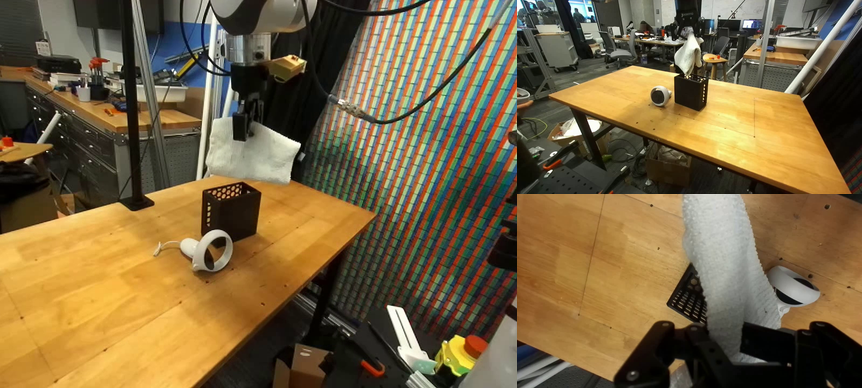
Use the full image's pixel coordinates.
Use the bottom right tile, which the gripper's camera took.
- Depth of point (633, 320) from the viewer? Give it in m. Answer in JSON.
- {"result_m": 0.479}
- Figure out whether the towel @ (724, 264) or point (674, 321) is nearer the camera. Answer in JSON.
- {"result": "towel @ (724, 264)"}
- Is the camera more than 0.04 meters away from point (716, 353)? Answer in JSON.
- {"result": true}
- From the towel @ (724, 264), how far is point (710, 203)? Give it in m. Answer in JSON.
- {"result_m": 0.044}
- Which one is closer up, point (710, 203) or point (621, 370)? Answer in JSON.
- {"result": "point (621, 370)"}
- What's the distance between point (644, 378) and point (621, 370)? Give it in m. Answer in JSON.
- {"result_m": 0.012}
